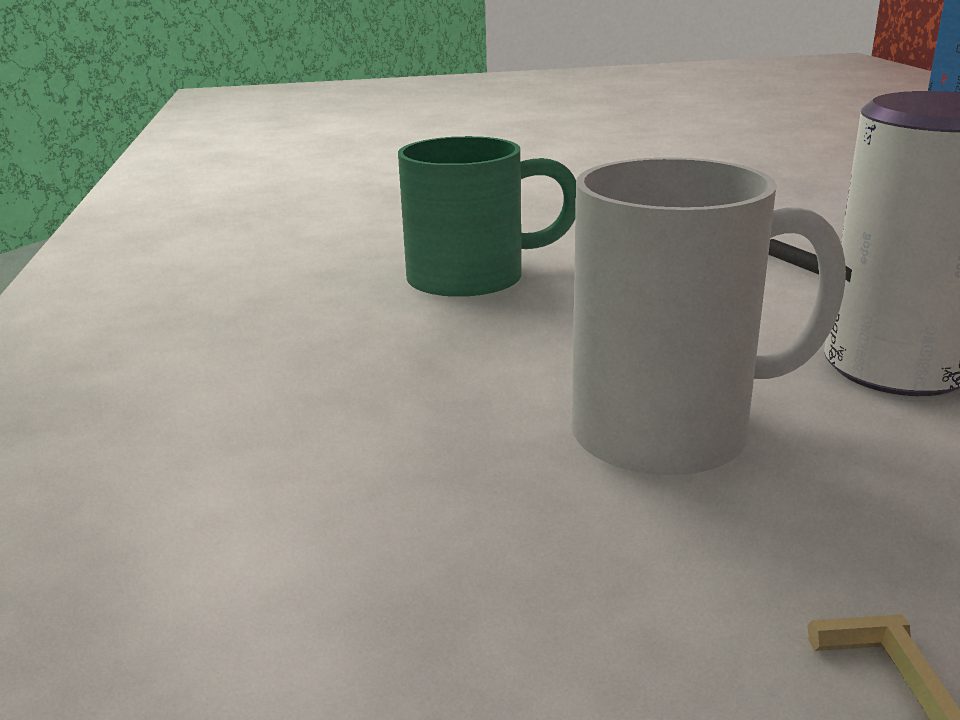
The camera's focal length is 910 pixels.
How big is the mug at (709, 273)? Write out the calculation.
Physical size ≈ 12.3 cm
Endpoints: (706, 470), (712, 160)
Size in pixels = √((712 − 706)² + (470 − 160)²) = 310 px
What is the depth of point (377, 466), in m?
0.366
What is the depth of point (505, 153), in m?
0.541
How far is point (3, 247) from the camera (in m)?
3.145
